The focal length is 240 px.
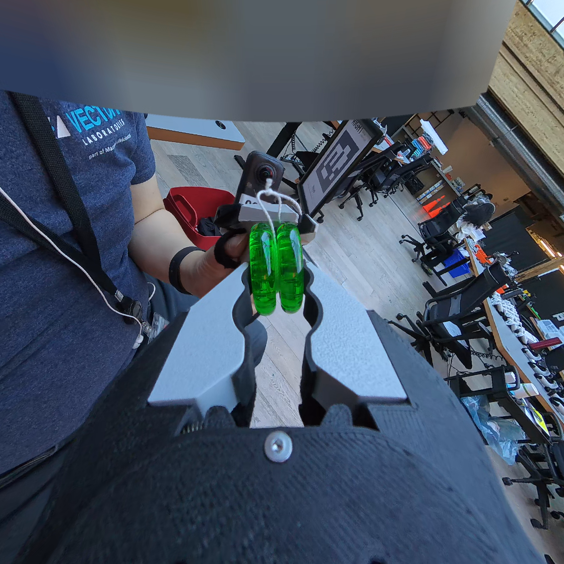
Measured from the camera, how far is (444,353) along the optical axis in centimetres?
284.9

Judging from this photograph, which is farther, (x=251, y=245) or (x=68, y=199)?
(x=68, y=199)

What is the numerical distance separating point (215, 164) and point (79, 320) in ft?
6.513

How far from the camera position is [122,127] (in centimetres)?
24.5

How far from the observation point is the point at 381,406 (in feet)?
0.202

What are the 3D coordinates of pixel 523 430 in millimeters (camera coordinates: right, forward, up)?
(1508, 1477, -929)

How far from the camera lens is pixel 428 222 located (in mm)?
4073

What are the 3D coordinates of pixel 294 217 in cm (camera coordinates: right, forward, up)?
(0.8, 15.0, 4.1)

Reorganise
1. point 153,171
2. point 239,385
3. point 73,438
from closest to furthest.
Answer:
point 239,385
point 73,438
point 153,171

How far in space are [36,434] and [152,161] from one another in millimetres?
342

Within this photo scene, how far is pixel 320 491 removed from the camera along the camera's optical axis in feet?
0.144

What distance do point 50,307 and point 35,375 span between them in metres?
0.067

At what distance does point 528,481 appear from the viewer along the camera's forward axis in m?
2.195

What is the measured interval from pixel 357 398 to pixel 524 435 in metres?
2.230

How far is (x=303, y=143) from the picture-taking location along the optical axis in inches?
141.06

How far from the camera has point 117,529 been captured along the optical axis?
0.131ft

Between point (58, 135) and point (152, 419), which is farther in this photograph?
point (58, 135)
